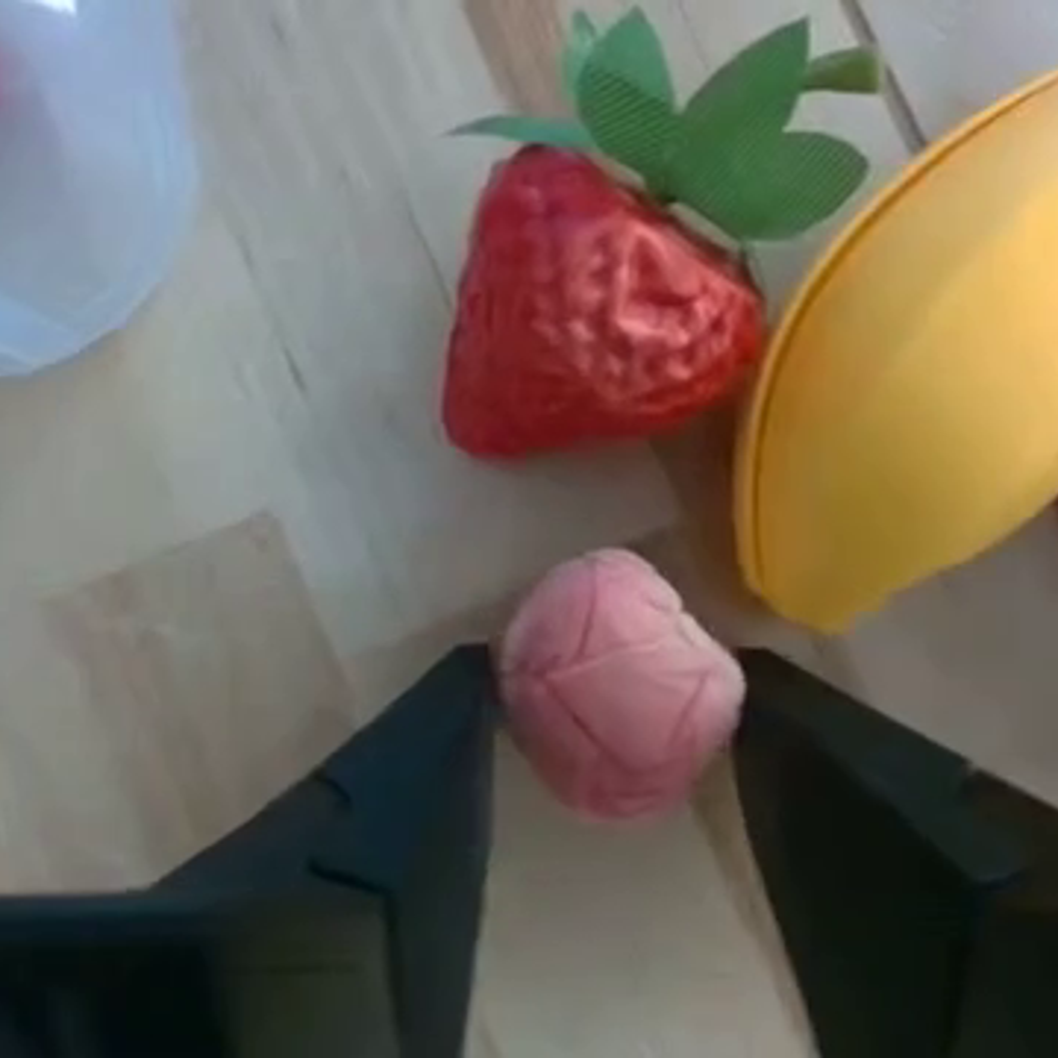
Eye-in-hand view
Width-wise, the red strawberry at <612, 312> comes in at 30 millimetres.
